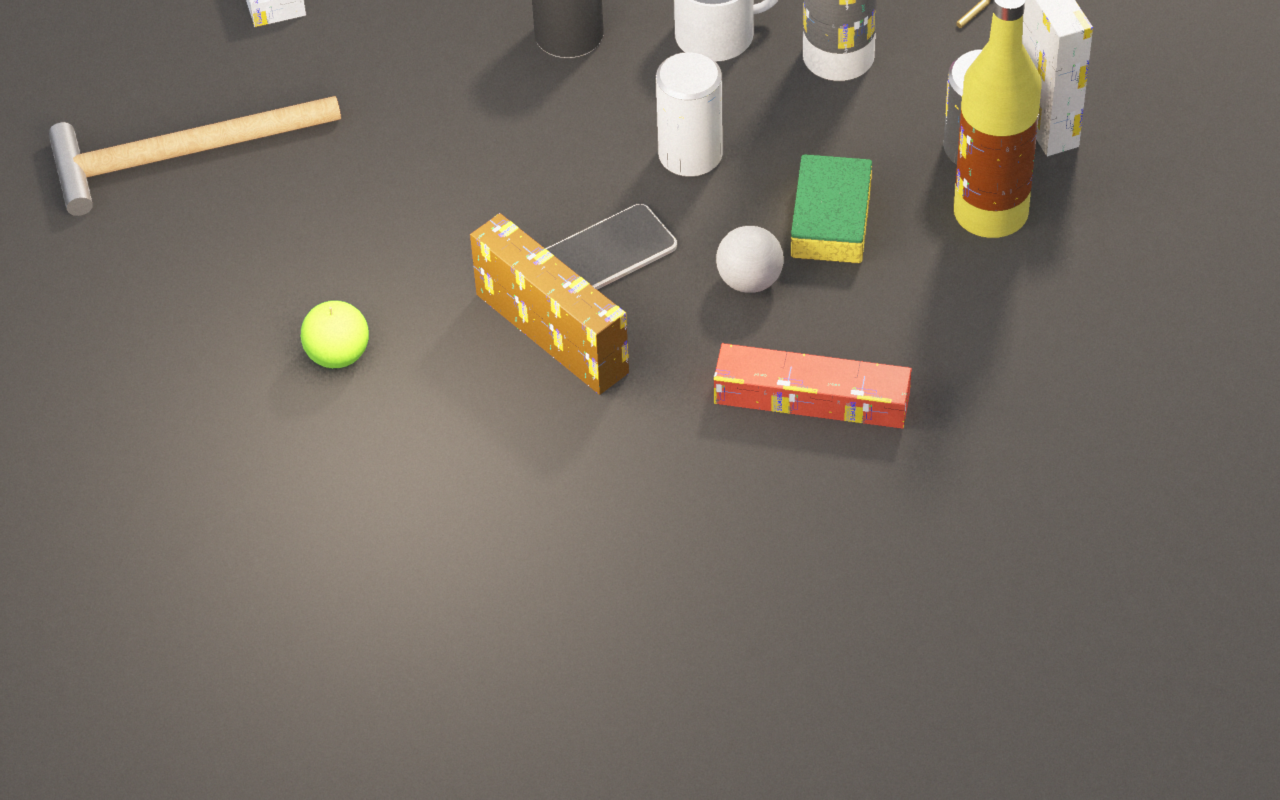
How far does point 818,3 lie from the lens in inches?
129.48

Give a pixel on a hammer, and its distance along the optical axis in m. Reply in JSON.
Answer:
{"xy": [172, 145], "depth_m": 3.304}

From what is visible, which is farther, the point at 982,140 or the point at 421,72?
the point at 421,72

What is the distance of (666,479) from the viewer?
3046mm

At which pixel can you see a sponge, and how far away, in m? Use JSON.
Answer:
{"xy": [831, 208], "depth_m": 3.206}

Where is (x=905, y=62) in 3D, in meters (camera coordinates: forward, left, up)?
(3.379, -0.281, 0.358)

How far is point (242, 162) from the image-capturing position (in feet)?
10.88

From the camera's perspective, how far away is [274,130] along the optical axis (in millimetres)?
3325

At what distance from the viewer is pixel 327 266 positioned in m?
3.23

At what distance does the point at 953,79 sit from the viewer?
321.1 centimetres

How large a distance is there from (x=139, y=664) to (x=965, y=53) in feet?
3.40

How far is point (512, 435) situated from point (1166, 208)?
71.5cm

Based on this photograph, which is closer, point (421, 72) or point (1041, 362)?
point (1041, 362)

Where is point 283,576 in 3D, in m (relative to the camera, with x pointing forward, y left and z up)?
(2.988, 0.334, -0.165)

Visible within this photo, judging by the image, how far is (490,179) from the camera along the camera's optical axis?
10.801 feet

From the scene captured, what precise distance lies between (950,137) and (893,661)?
24.56 inches

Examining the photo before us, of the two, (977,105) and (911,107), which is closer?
(977,105)

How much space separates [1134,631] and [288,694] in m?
0.78

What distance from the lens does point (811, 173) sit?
3236 millimetres
